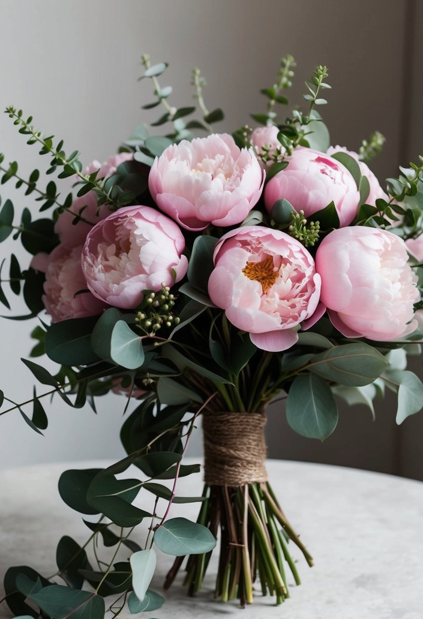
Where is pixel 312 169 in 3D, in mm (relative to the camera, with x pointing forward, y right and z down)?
(626, 88, -122)

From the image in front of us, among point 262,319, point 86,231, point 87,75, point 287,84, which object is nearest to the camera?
point 262,319

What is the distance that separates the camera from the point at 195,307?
0.60 meters

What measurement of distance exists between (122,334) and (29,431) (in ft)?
4.34

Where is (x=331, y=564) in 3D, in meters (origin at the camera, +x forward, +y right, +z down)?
(0.81, 0.14, 0.29)

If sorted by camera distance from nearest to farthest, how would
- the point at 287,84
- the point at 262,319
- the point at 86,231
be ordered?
1. the point at 262,319
2. the point at 86,231
3. the point at 287,84

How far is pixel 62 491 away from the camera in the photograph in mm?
646

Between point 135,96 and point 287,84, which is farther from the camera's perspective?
point 135,96

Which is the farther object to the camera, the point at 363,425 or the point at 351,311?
the point at 363,425

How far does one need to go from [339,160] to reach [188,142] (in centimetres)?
14

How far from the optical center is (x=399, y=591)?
741 millimetres

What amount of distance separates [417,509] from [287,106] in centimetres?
130

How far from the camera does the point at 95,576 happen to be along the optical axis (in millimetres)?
638

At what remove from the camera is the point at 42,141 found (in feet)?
2.01

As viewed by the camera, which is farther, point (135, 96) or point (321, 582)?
point (135, 96)

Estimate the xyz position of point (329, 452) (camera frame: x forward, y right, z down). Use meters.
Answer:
(2.06, 0.34, 0.41)

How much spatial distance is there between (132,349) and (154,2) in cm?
145

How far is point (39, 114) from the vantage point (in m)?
1.71

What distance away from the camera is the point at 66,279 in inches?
26.1

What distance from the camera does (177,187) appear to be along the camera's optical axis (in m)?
0.59

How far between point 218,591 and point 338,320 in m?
0.32

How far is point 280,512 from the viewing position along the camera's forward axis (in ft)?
2.45

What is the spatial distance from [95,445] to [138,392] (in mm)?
1096
